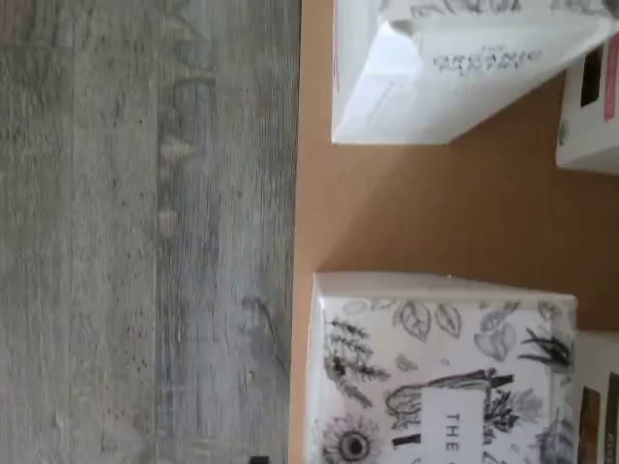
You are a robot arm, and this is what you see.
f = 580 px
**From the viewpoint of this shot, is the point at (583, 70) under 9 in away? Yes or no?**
no

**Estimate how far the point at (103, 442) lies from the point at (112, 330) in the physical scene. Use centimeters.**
Just about 7.5 cm.

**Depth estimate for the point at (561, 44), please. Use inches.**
I'd say 6.2 in.

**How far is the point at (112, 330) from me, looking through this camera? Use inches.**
The depth is 15.4 in.

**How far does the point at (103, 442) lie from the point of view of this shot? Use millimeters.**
Roughly 391 mm from the viewpoint.

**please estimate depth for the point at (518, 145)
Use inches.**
Maybe 12.9 in.

